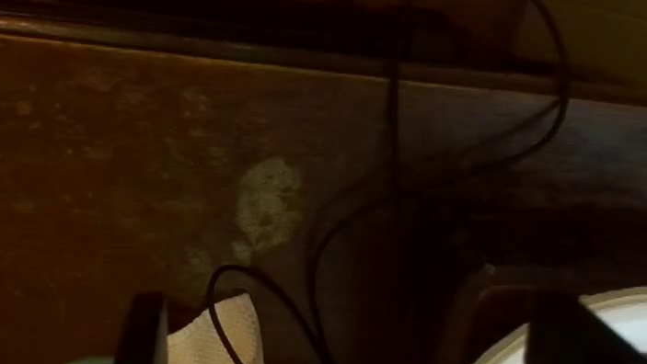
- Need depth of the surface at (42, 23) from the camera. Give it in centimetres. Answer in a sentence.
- Seen from the camera, the surface at (42, 23) lies at a depth of 47.3 cm.
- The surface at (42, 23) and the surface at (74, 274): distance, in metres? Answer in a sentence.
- Measured point to point, the surface at (42, 23) and the surface at (74, 274) are 0.199 m apart.
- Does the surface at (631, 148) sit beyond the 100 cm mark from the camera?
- No
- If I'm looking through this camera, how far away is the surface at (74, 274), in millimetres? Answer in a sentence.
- The surface at (74, 274) appears at a camera distance of 529 mm.
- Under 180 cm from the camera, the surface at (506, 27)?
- Yes
